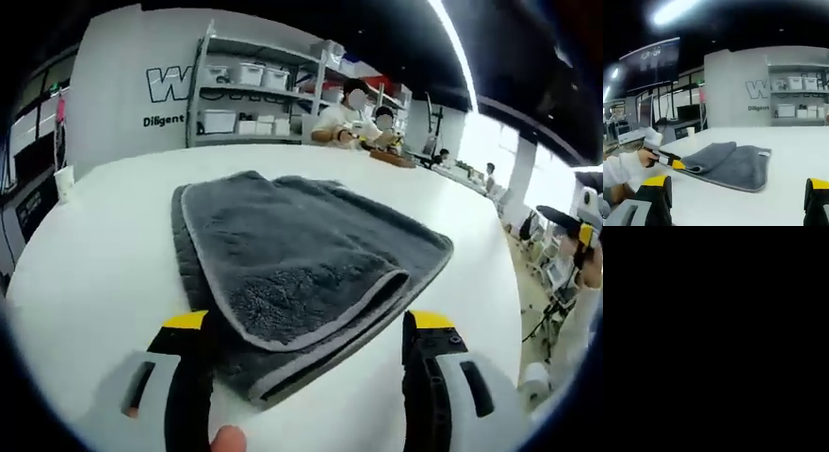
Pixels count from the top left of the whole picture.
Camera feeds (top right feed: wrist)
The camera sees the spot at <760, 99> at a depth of 275.6 centimeters.
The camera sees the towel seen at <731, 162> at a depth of 46.0 centimeters.
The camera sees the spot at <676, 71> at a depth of 71.4 centimeters.
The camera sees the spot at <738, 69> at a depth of 295.1 centimeters.
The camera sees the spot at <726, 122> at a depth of 314.0 centimeters.
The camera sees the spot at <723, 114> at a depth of 315.4 centimeters.
